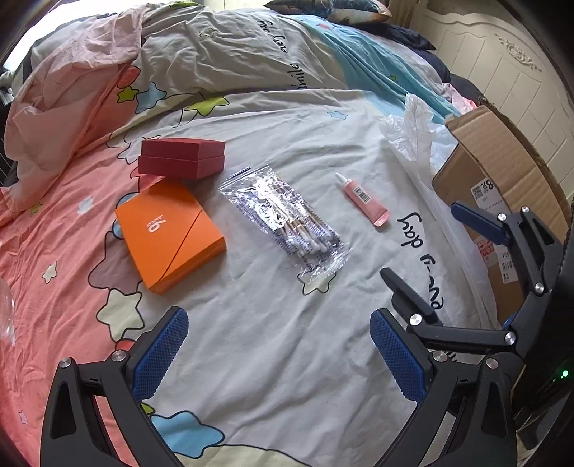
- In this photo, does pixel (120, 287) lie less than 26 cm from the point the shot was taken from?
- Yes.
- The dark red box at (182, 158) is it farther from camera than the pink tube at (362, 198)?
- No.
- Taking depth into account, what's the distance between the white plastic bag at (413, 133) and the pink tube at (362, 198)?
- 11.0 cm or so.
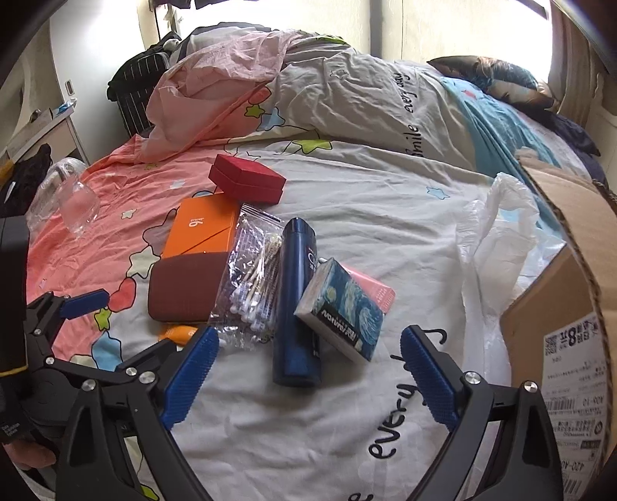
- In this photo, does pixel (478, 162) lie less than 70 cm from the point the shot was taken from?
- Yes.
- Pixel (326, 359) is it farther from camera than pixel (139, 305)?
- No.
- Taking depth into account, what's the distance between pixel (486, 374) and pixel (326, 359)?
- 13.4 cm or so.
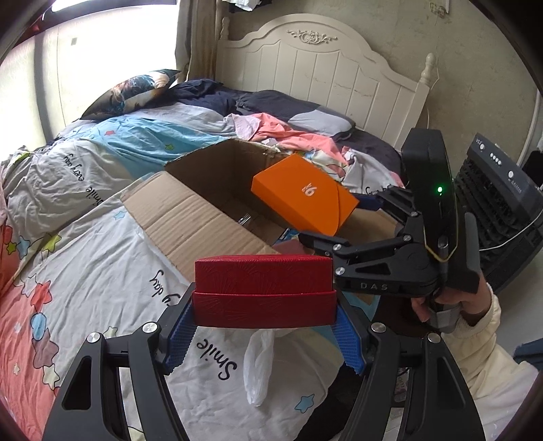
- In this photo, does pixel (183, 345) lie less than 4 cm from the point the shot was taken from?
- No.
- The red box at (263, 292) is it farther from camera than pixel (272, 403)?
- No.
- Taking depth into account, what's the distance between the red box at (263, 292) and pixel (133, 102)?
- 85.9 cm or so.
